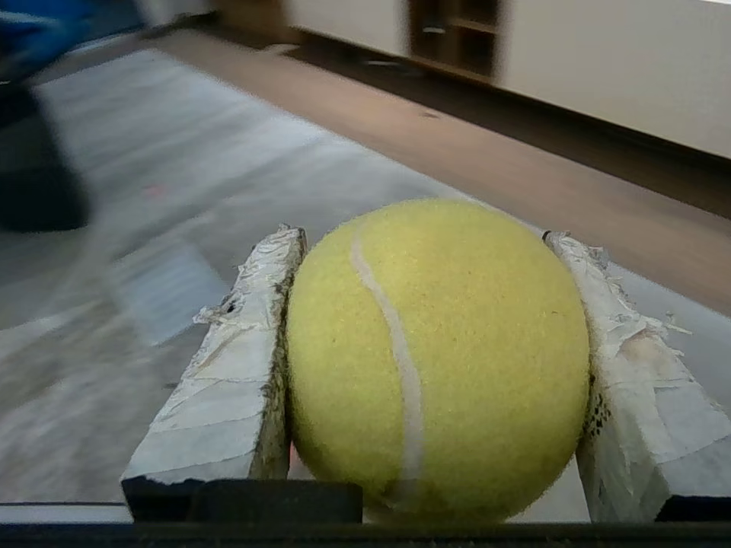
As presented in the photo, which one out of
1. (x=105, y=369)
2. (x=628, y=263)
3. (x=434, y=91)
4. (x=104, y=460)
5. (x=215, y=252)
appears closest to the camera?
(x=104, y=460)

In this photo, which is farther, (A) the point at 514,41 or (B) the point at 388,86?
(B) the point at 388,86

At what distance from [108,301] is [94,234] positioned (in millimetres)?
269

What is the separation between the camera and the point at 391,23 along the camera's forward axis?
5.215ft

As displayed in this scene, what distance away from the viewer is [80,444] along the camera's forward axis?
813mm

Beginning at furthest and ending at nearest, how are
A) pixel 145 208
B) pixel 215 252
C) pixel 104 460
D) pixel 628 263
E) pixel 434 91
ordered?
pixel 434 91 → pixel 145 208 → pixel 215 252 → pixel 628 263 → pixel 104 460

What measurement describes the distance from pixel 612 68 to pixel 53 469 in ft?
4.624

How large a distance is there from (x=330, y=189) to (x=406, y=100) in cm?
56.1

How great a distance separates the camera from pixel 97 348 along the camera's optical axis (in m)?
0.961

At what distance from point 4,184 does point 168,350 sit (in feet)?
1.969

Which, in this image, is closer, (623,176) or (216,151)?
(623,176)

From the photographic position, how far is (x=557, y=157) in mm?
1335

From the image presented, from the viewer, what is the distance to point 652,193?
3.906 ft

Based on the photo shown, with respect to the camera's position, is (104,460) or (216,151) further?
(216,151)

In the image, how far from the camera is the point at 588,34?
1155 millimetres

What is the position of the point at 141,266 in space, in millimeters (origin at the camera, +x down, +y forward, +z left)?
(-16, 1121, 508)

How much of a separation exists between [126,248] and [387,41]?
1077 millimetres

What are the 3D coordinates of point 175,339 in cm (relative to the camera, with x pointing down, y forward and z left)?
(12.7, 96.0, 37.0)

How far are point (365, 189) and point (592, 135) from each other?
70.1cm

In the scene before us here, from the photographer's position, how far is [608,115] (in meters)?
1.230

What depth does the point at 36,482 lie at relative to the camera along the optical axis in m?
0.774

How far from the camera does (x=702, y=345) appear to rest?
856 mm

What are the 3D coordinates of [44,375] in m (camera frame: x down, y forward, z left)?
(0.190, 0.922, 0.598)
